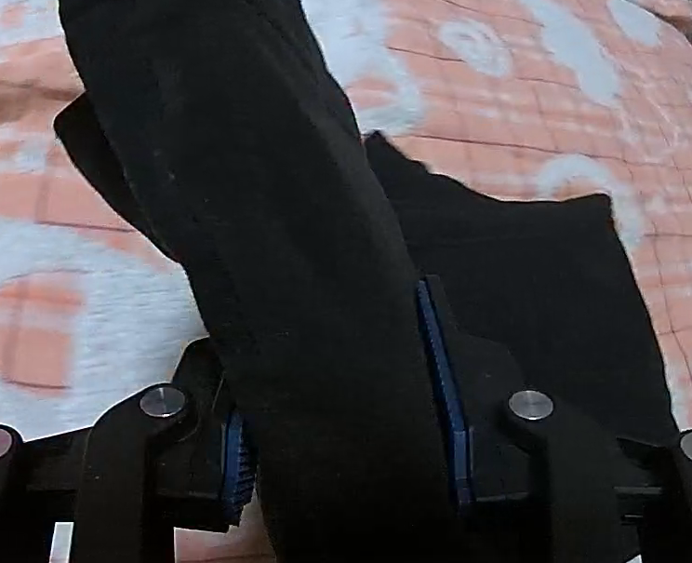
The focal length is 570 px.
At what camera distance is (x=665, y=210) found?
0.414 meters

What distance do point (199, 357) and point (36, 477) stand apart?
35mm

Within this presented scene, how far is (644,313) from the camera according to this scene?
0.326 metres

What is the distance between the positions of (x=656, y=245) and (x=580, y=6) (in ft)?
0.962

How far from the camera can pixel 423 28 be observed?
39.4 cm

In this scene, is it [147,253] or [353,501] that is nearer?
[353,501]

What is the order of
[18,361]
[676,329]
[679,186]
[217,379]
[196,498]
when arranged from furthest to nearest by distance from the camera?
1. [679,186]
2. [676,329]
3. [18,361]
4. [217,379]
5. [196,498]

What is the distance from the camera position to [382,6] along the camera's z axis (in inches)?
15.23

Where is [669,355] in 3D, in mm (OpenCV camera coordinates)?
(218, 60, 347)

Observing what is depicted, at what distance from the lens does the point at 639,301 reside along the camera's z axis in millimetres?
328

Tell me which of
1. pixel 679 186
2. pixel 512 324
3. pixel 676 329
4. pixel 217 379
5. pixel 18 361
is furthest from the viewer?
pixel 679 186

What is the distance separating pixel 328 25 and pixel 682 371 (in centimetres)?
34.0

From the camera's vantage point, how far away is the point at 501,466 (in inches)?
2.93

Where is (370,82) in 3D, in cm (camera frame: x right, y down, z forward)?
(1.6, -12.6, 35.0)

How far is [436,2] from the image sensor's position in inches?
16.44

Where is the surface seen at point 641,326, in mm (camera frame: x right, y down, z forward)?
(181, 35, 322)

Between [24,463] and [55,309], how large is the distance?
179 mm

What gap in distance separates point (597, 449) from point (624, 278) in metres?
0.295

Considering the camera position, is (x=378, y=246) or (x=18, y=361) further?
(x=18, y=361)

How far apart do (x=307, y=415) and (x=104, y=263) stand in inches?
7.69

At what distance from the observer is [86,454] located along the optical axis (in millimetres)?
69

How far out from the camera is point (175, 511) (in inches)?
2.77

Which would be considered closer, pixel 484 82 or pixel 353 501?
pixel 353 501
